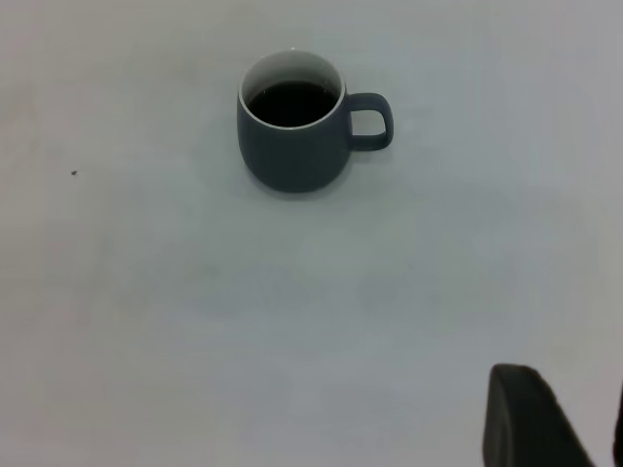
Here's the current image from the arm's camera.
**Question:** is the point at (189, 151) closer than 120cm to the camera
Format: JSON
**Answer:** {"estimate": true}

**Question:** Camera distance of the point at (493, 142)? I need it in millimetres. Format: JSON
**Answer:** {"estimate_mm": 604}

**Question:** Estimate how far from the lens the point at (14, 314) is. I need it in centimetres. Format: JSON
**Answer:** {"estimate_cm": 51.1}

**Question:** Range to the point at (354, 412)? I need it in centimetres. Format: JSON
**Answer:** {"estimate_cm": 47.8}

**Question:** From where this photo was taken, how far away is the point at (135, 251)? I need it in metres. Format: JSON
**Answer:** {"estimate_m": 0.540}

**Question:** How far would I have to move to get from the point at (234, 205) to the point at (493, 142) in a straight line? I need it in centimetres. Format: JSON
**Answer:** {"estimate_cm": 24.4}

